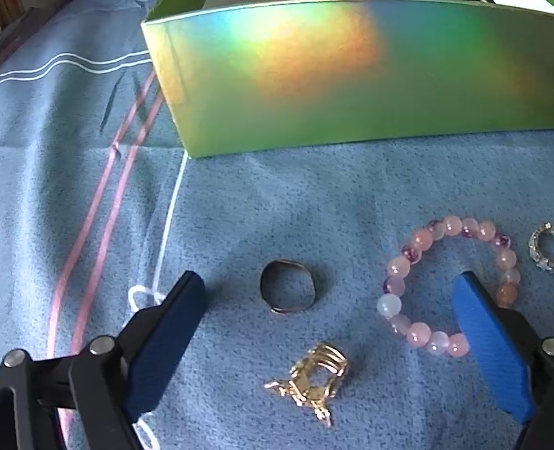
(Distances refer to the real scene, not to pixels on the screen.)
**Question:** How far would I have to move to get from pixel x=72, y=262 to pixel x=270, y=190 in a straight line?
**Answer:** 98 mm.

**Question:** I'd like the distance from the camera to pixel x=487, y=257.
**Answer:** 119 mm.

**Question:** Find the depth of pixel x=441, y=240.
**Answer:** 127 mm.

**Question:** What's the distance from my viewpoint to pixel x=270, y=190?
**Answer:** 150 mm.

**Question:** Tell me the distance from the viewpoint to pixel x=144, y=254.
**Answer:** 139 mm.

